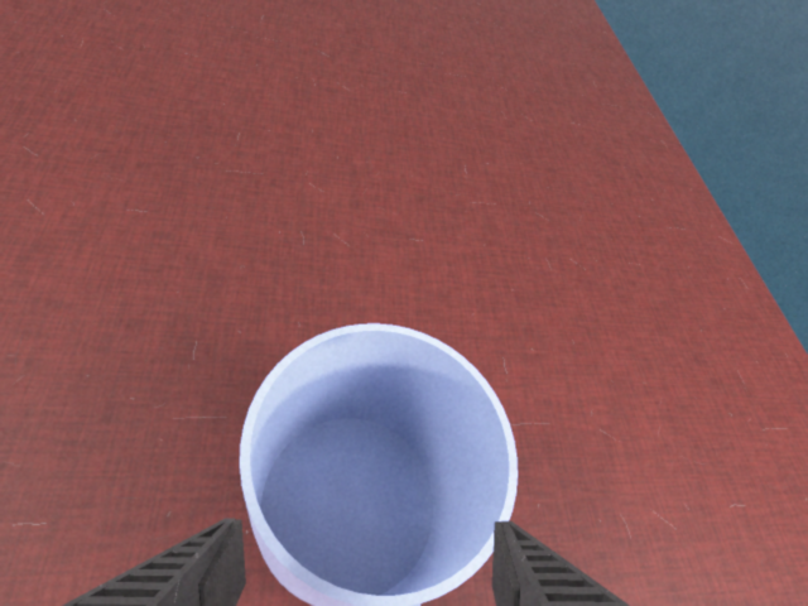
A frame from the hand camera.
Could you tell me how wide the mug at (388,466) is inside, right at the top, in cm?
9
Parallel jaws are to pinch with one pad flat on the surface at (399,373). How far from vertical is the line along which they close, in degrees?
89
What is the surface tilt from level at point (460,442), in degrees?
89
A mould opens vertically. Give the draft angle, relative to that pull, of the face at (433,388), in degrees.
1
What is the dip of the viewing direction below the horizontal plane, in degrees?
53
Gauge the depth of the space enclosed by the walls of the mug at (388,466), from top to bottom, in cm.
9
